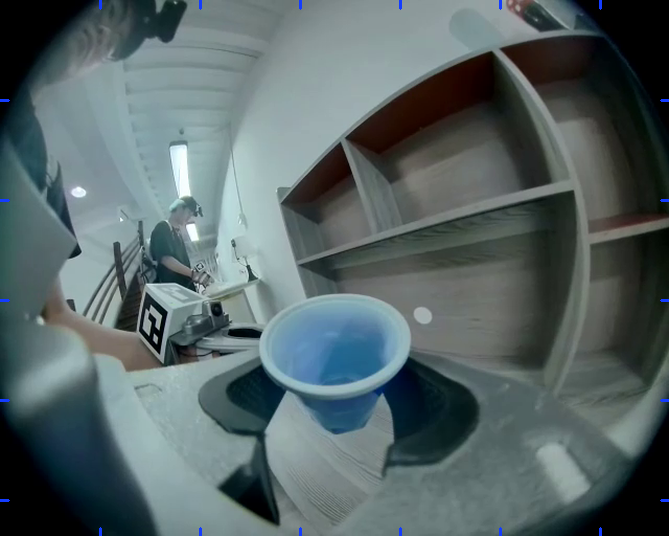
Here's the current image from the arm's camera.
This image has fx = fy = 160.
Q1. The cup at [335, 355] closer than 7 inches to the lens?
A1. Yes

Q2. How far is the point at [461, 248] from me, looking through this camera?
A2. About 10.8 inches

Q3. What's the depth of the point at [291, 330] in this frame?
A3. About 4.0 inches

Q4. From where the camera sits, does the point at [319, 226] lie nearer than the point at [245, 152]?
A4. Yes

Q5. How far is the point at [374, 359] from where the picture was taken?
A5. About 4.2 inches

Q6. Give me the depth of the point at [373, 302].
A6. About 4.1 inches

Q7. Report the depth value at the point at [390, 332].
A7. About 3.7 inches

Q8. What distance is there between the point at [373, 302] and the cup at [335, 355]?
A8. About 2.1 inches

